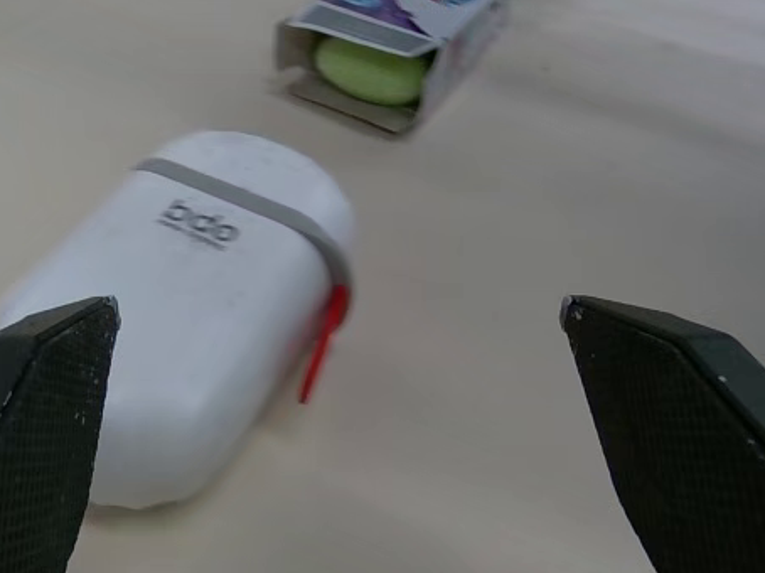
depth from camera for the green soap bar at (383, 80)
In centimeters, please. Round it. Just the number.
26
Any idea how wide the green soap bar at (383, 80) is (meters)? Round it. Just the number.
0.02
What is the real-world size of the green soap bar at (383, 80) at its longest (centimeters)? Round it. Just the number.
5
